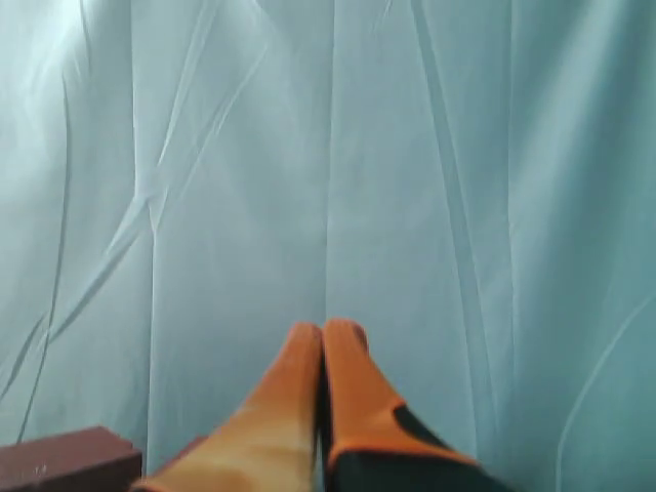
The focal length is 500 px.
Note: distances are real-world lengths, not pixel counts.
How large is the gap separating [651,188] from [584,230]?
105 millimetres

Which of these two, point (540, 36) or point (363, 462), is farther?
point (540, 36)

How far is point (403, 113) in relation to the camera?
0.735m

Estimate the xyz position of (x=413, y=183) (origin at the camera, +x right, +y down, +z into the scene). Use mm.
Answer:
(127, -60, 735)

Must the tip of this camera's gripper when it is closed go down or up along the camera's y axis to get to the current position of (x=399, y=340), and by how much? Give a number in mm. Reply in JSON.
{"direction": "down", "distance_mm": 135}

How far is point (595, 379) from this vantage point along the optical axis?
2.416 feet

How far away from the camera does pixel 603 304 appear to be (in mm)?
739

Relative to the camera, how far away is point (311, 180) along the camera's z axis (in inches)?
28.78

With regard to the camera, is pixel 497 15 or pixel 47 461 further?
pixel 497 15

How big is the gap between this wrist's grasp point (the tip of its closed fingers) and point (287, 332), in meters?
0.618

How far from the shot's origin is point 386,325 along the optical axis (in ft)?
2.396

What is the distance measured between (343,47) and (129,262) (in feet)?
1.427

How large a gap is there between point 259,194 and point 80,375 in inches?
14.07

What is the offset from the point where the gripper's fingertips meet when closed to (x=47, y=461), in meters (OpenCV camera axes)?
(-0.304, 0.226, 0.436)

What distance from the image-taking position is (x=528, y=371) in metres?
0.737

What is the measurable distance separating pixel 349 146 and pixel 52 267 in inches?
17.87

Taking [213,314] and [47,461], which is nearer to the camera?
[47,461]

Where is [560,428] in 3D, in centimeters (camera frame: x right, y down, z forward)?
(33.7, 29.3, 73.5)

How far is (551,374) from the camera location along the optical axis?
737 mm

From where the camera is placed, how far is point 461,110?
0.737m

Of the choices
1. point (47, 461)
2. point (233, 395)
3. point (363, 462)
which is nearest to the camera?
point (363, 462)

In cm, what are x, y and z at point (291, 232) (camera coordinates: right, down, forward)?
(-5.1, 1.0, 72.9)

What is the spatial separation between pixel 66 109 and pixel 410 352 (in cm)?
60.1

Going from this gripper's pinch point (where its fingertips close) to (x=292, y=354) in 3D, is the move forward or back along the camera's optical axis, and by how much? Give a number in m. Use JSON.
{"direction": "back", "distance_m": 0.023}

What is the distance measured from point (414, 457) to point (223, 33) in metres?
0.746

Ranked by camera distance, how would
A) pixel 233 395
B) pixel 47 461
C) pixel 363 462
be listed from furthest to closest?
pixel 233 395 → pixel 47 461 → pixel 363 462

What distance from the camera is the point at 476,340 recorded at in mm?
735
